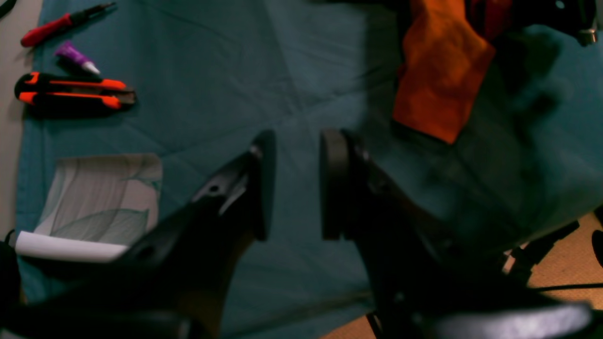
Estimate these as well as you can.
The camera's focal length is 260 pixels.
what is distance of the spot at pixel column 404, row 133 to the camera
Answer in a sentence.
It's about 23 centimeters away.
distance camera the spot at pixel column 283, row 197
Tell me briefly.
23 centimeters.
Quick one: depth of the spot at pixel column 18, row 262? Answer in a sentence.
That's 23 centimeters.
The spot at pixel column 577, row 113 and the spot at pixel column 139, row 22: which one is nearer to the camera? Answer in a sentence.
The spot at pixel column 577, row 113 is in front.
What depth does the camera see the spot at pixel column 260, row 39 at? Tell me briefly.
28 centimeters, roughly.
the depth at the spot at pixel column 514, row 117? Tell me briefly.
22 centimeters from the camera.
